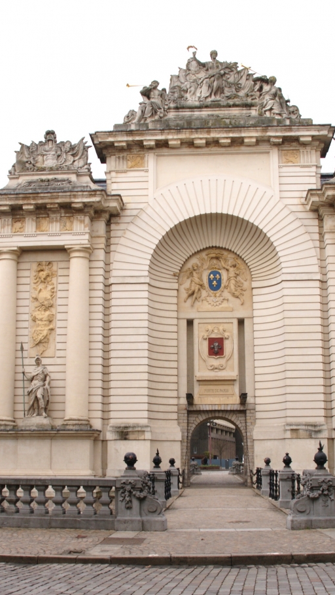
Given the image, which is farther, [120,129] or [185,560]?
[120,129]

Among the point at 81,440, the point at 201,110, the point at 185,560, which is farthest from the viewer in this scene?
the point at 201,110

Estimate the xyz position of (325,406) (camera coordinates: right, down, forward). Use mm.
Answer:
(6581, 4537, 27910)

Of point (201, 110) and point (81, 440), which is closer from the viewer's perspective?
point (81, 440)

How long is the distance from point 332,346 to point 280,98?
1177 centimetres

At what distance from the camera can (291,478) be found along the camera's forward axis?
19.6 m

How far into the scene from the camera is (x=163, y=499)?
69.1 ft

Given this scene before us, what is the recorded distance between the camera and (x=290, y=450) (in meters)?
27.4

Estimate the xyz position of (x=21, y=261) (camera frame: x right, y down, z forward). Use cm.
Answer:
(-637, -158, 2964)

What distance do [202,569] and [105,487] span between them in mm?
5820

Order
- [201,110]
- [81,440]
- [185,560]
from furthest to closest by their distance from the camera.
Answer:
[201,110], [81,440], [185,560]

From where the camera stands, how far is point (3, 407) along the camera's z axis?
90.0 feet

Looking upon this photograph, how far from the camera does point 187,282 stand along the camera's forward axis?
3184cm

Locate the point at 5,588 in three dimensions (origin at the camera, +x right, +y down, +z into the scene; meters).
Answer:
(-2.15, 3.87, 8.75)

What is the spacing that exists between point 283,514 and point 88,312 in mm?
13407

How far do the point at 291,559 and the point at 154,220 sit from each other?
69.1 feet

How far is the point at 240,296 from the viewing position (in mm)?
31627

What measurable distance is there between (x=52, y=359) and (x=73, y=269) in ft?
13.0

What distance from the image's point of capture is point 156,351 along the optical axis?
30172 mm

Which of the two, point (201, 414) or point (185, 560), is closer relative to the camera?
point (185, 560)

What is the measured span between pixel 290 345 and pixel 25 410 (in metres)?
11.5

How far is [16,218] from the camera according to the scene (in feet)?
96.4

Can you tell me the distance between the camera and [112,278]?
29761mm
